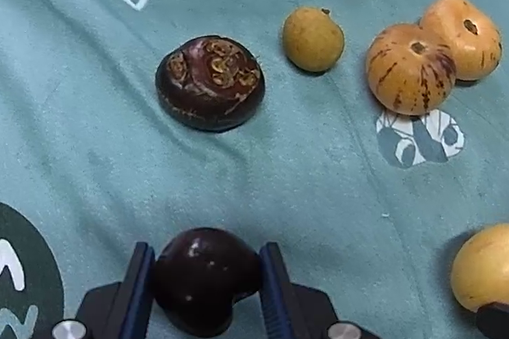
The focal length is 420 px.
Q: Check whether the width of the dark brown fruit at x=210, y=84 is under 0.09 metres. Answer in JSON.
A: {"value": true}
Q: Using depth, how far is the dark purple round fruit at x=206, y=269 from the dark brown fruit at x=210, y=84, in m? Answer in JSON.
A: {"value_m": 0.077}
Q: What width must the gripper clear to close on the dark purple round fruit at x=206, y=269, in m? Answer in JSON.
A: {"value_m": 0.025}
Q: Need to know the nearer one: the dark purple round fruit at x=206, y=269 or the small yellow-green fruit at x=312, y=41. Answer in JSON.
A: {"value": "dark purple round fruit"}
